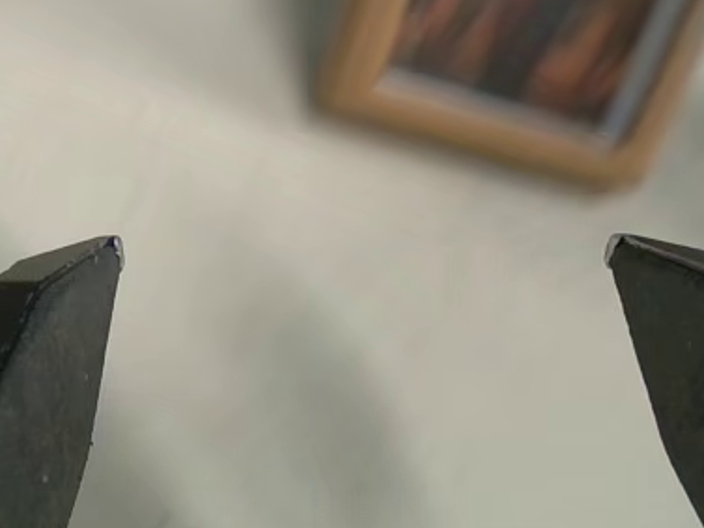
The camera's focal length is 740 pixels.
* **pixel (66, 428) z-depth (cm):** 8.1
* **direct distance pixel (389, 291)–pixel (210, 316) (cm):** 4.7
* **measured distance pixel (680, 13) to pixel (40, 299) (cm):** 22.3
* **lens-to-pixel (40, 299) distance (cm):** 7.6
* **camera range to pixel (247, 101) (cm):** 21.5
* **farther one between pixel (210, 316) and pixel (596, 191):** pixel (596, 191)
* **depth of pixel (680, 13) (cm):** 23.2
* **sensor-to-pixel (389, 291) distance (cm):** 18.7
